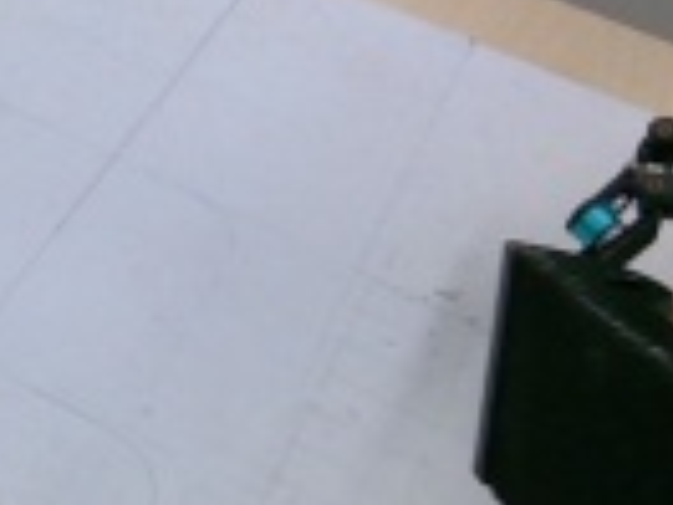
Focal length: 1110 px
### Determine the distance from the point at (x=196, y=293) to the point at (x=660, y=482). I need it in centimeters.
40.5 cm

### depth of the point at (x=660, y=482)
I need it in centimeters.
8.9 cm

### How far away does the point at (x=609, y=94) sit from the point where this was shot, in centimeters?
66.1 cm

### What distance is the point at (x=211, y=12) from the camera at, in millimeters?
617 mm

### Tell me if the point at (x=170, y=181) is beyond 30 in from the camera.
nope

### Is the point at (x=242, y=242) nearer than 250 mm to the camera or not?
nope

